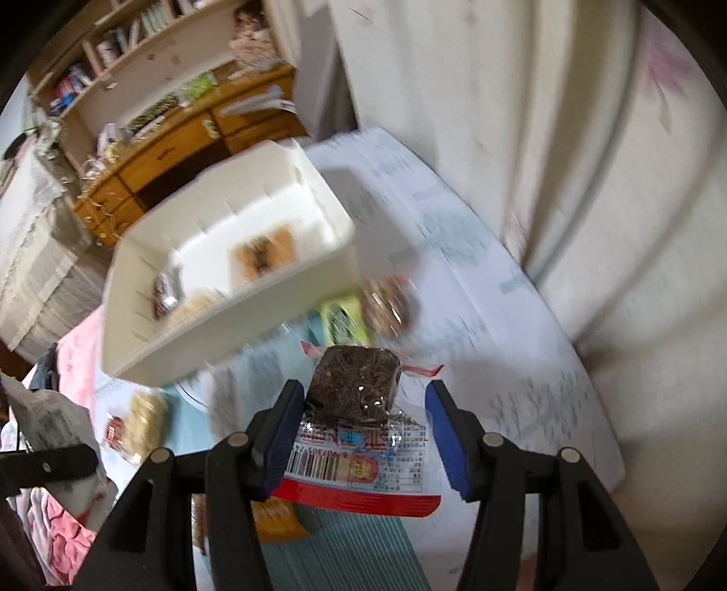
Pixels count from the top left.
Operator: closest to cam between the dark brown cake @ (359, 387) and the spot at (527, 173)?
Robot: the dark brown cake @ (359, 387)
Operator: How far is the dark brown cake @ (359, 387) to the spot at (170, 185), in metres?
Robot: 1.505 m
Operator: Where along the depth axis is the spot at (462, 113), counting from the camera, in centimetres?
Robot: 23.0 cm
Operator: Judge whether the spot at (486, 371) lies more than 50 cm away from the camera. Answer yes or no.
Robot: no
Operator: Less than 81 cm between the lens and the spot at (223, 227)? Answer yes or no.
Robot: yes
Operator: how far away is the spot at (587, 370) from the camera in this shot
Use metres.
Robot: 0.216 m
